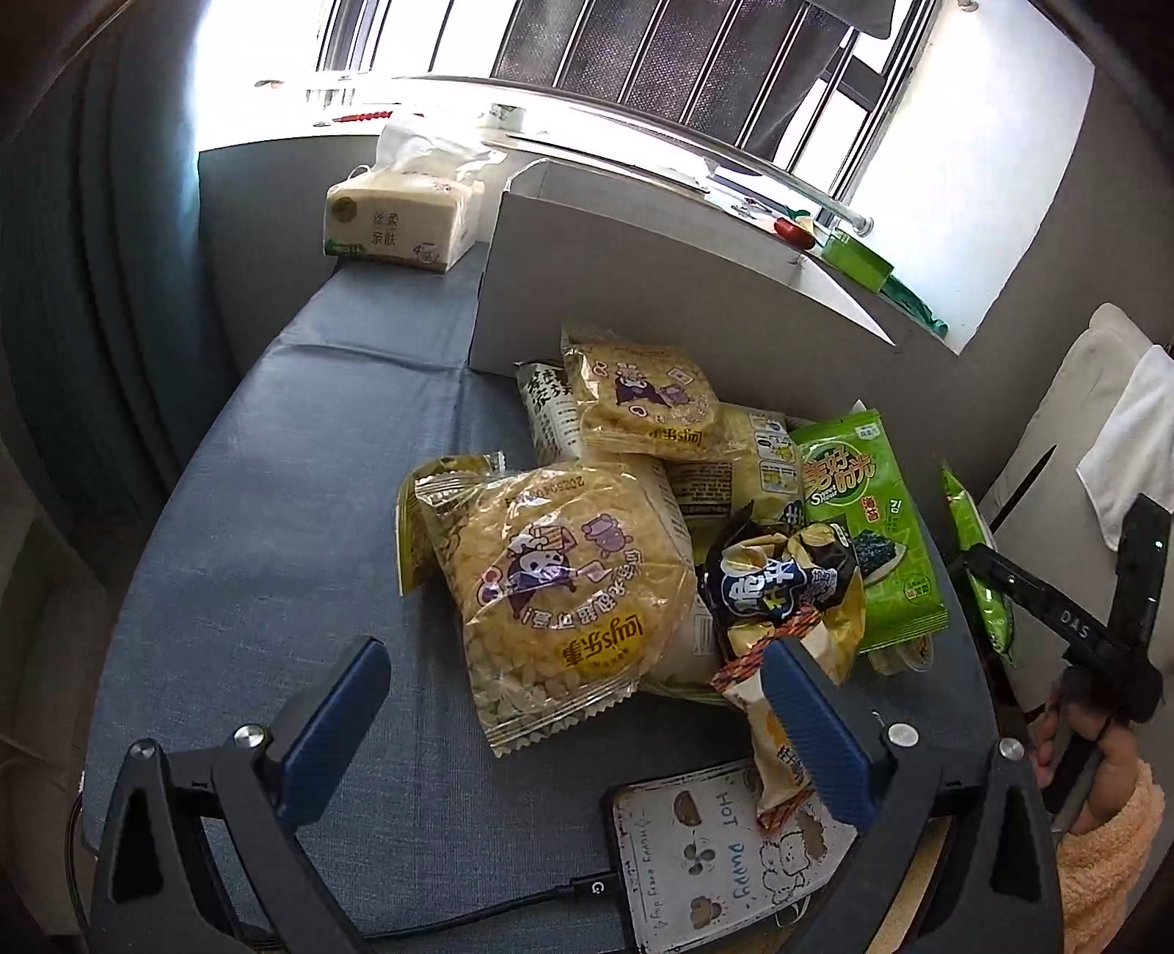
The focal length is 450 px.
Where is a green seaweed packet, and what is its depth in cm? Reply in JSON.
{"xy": [858, 514], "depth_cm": 22.4}
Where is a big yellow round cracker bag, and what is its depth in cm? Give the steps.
Pixel: (565, 587)
Opposite edges: (462, 617), (690, 558)
Size in the image = sqrt((690 - 462)**2 + (617 - 558)**2) = 236 px
Actual size ~ 7.6 cm
Distance = focal length * actual size / size in the image = 450 * 7.6 / 236 = 14.5 cm
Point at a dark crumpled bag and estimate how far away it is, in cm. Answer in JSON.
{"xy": [777, 579], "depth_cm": 17.4}
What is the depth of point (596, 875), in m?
0.119
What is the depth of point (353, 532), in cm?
18.2
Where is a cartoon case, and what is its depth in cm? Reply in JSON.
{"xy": [720, 851], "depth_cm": 12.8}
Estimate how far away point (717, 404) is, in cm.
21.4
